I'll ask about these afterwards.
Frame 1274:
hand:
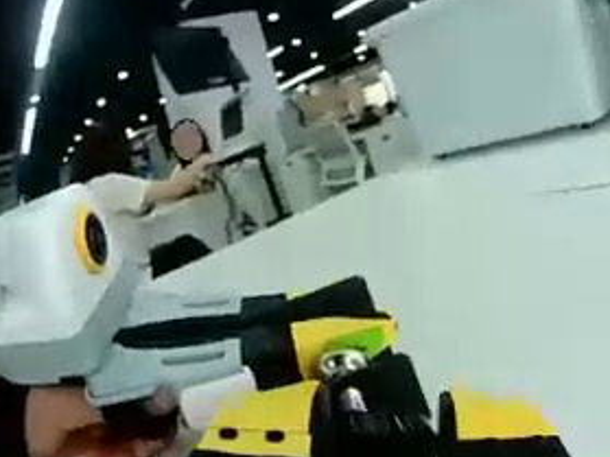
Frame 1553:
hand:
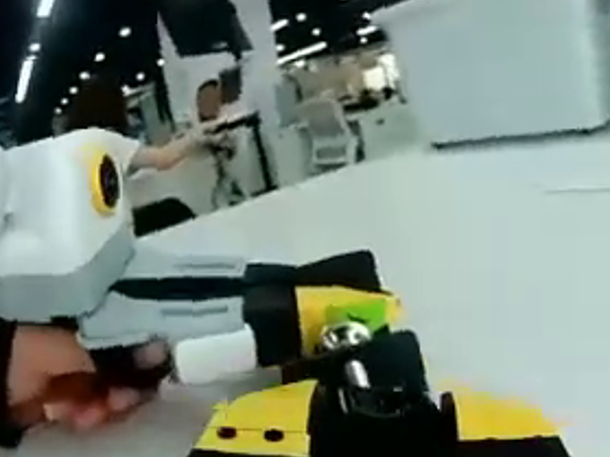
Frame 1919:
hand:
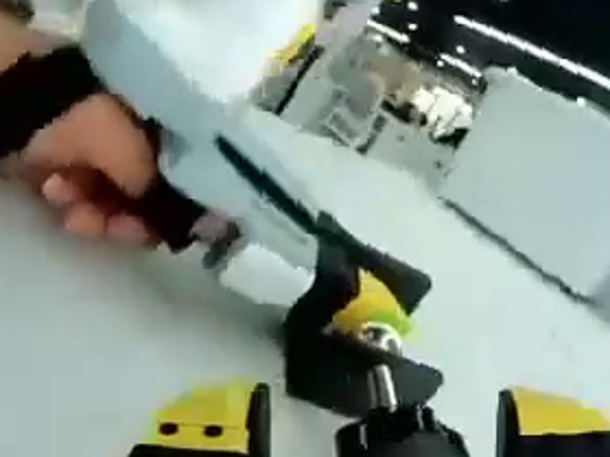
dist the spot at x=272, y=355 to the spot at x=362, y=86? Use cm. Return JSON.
{"result_cm": 316.3}
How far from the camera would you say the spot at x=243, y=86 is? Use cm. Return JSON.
{"result_cm": 14.0}
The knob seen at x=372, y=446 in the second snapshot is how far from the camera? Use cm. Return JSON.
{"result_cm": 10.5}
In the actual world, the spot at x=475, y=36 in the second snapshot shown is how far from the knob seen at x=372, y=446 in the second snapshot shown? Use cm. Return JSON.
{"result_cm": 71.5}
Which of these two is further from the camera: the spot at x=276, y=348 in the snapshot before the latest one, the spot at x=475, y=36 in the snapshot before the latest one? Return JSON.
{"result": "spot at x=475, y=36 in the snapshot before the latest one"}
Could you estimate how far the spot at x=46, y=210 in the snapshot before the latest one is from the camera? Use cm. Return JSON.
{"result_cm": 15.1}
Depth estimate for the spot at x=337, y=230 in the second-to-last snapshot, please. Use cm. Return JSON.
{"result_cm": 44.9}
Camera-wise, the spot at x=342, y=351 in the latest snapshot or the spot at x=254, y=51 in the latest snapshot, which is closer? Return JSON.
{"result": "spot at x=254, y=51 in the latest snapshot"}
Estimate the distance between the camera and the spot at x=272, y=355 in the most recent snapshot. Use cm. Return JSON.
{"result_cm": 18.5}
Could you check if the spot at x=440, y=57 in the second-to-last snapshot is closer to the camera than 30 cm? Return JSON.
{"result": false}
